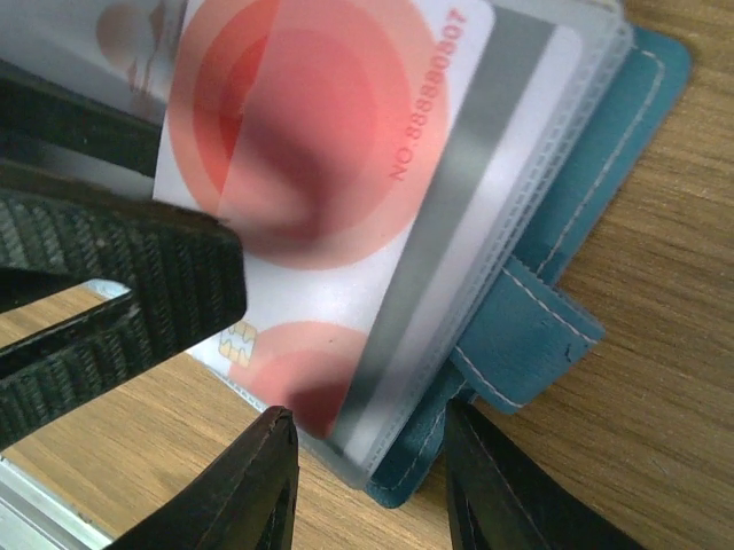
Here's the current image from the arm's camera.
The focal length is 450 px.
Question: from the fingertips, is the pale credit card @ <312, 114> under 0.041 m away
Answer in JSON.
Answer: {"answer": false}

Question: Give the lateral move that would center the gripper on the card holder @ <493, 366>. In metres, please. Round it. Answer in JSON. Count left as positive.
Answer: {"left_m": -0.02}

